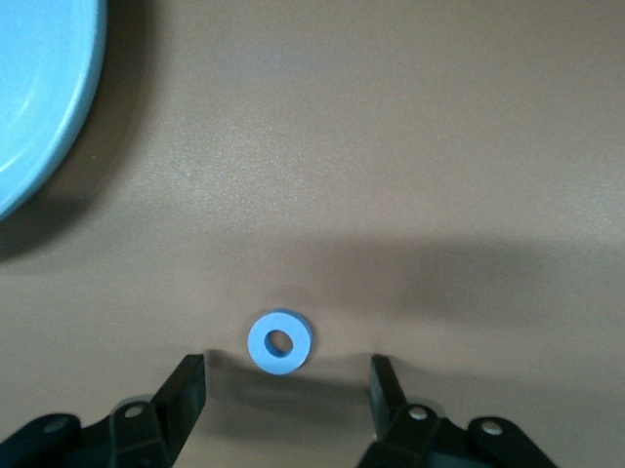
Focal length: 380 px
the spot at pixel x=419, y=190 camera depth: 147 mm
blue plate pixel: x=38, y=88
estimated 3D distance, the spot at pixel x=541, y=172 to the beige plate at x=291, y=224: beige plate not visible
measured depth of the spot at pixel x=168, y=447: 116 mm
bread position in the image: not in frame
